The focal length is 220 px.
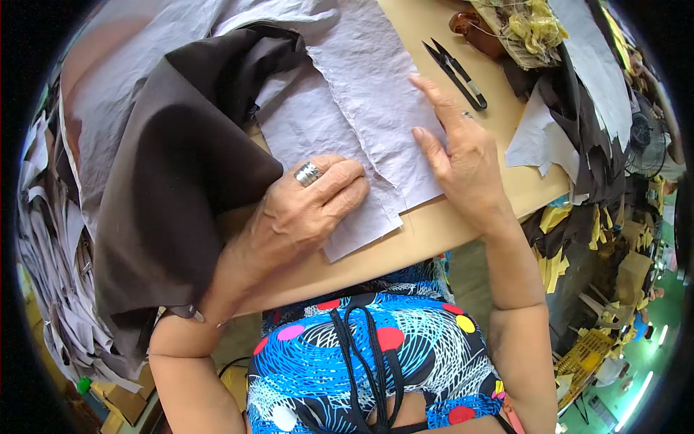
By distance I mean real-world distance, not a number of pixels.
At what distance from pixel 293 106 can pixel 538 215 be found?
2.688 ft

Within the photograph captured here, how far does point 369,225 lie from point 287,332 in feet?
0.428

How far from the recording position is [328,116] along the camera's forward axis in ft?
0.589

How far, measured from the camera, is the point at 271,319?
28.9 centimetres

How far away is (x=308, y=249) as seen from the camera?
0.541 ft

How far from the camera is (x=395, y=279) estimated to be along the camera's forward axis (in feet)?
0.883

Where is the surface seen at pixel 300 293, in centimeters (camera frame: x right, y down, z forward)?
(-5.9, 7.0, 22.4)

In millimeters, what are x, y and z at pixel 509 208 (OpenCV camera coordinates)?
(147, -18, 172)

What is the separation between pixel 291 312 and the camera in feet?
0.866

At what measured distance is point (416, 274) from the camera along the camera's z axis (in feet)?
0.927

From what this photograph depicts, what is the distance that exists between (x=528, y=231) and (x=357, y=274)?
0.769 metres

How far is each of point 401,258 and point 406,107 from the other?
15.1 cm

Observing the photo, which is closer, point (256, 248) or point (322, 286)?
point (256, 248)

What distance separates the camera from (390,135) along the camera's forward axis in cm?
19.1

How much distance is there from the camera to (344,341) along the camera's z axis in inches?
6.59

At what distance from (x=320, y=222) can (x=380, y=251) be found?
0.083 meters

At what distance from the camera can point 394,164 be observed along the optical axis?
19.8 cm

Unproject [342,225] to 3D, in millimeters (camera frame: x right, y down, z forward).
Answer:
(-11, -2, 206)

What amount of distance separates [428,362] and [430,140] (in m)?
0.190
